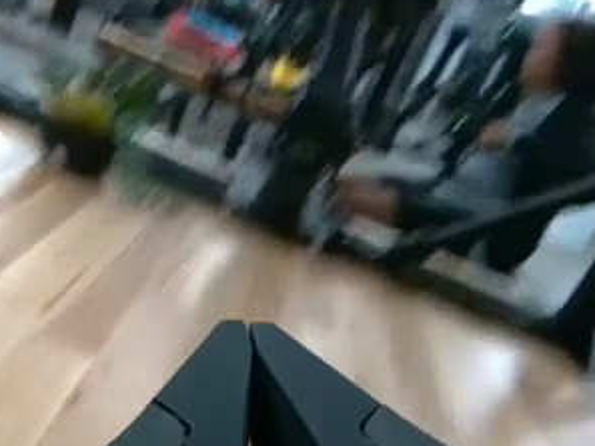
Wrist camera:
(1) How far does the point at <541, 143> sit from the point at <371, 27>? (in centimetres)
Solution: 154.3 centimetres
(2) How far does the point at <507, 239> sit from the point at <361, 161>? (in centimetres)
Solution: 17.9 centimetres
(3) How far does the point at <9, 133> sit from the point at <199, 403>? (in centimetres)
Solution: 68.6 centimetres
